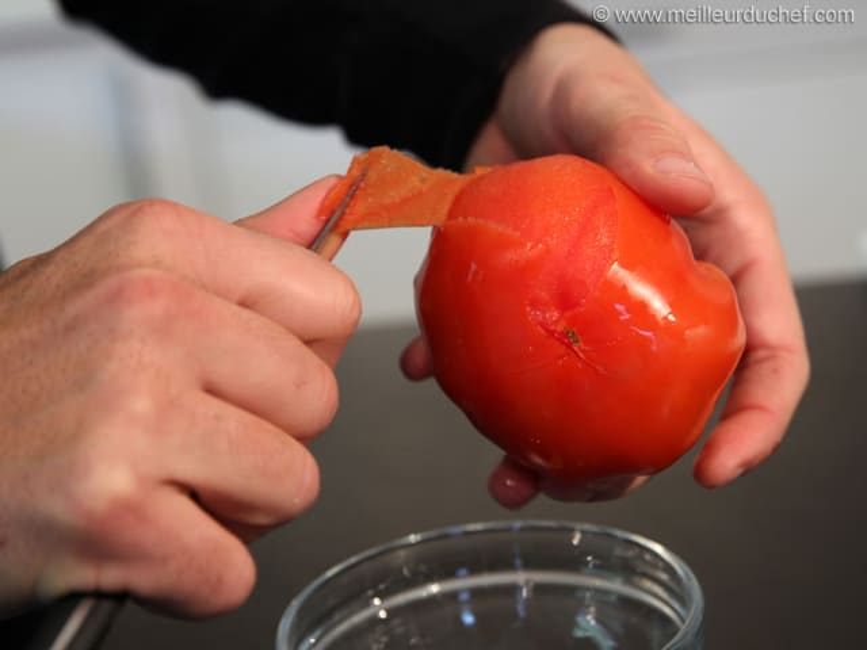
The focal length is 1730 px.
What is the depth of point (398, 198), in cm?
45.2
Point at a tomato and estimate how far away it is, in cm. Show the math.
Position in the image: (573, 318)
Edges: (400, 175), (695, 440)
Apparent size = √((695 − 400)² + (440 − 175)²) = 397 px
Real size ≈ 10.0 cm
Distance = focal length × real size / apparent size = 1730 × 10.0 / 397 = 43.6 cm
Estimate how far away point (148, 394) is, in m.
0.374
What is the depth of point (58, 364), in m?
0.383
